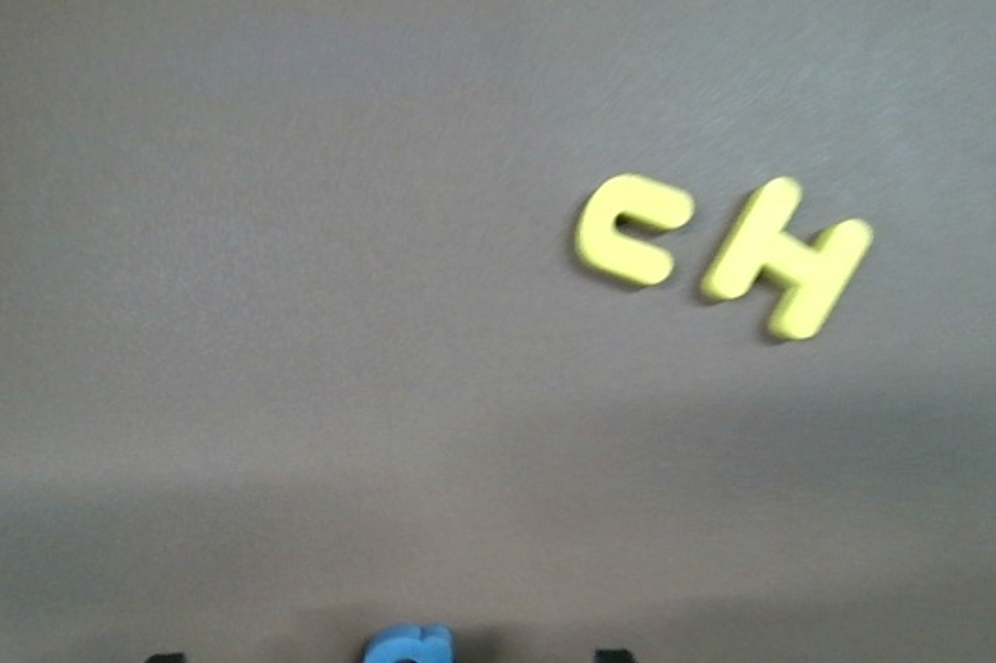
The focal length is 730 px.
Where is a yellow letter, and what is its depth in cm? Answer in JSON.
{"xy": [816, 274], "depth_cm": 17.8}
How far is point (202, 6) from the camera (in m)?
0.182
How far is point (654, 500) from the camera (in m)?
0.192
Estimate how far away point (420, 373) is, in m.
0.189
